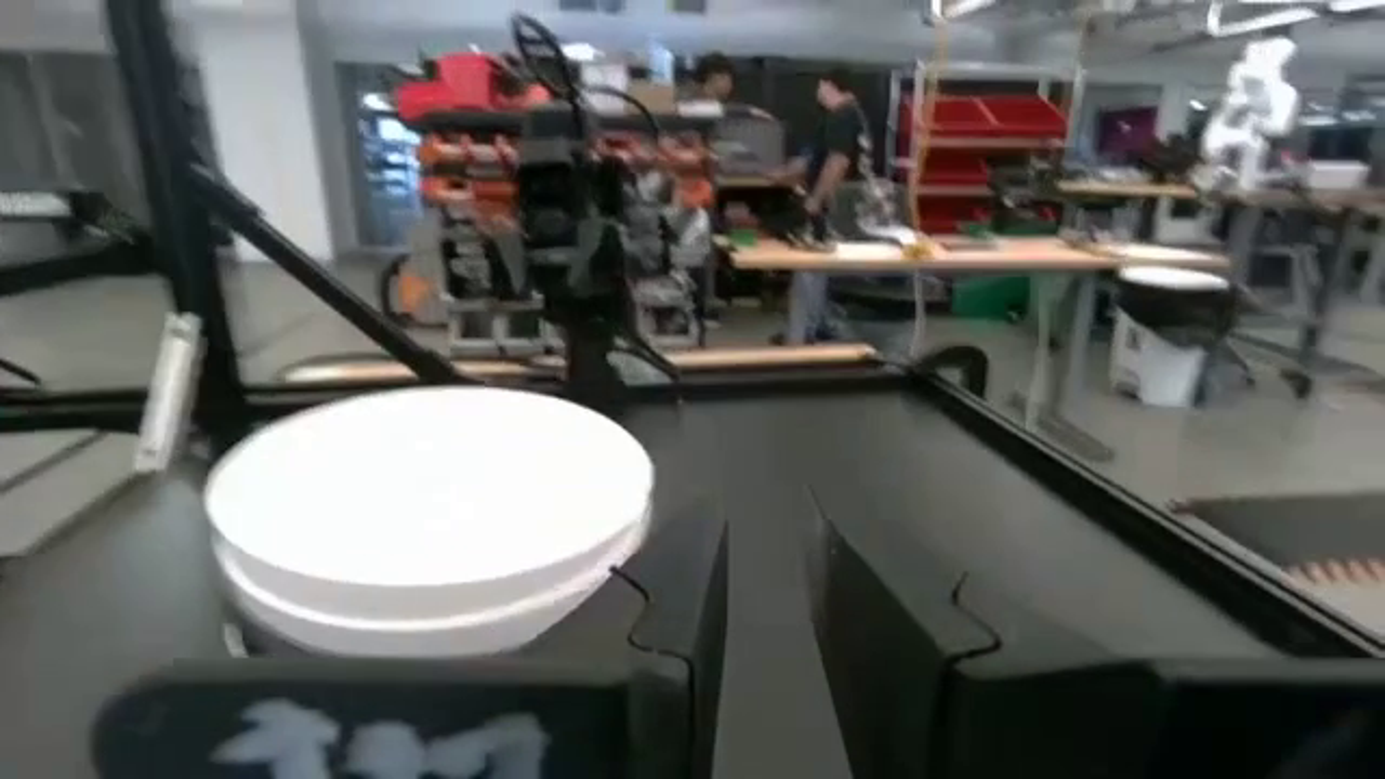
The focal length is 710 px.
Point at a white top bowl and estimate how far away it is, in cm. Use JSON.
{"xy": [429, 511], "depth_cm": 23.7}
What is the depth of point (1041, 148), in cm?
358.1
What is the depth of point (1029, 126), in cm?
355.5
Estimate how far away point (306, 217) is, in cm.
424.1
